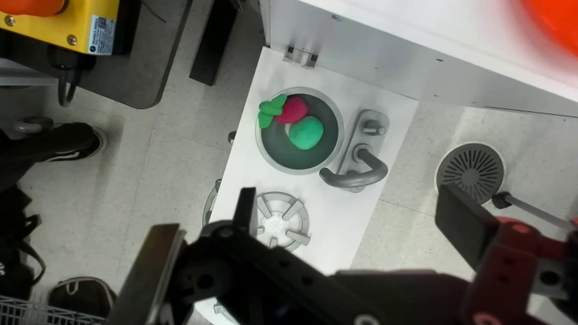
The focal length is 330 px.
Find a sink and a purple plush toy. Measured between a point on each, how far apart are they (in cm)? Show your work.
Sink: pixel (289, 159), depth ≈ 62.2 cm
Purple plush toy: pixel (293, 110), depth ≈ 58.5 cm
Difference across the image ≈ 8.6 cm
Depth difference = 62.2 - 58.5 = 3.7 cm
Distance = √(difference across the image² + depth difference²) = √(8.6² + 3.7²) = 9.4 cm
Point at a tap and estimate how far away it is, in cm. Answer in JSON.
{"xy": [358, 180], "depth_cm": 46.6}
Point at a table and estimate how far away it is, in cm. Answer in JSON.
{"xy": [334, 217], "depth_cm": 65.0}
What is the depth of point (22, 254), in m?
1.135
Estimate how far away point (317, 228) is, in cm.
65.4
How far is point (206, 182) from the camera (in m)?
1.070
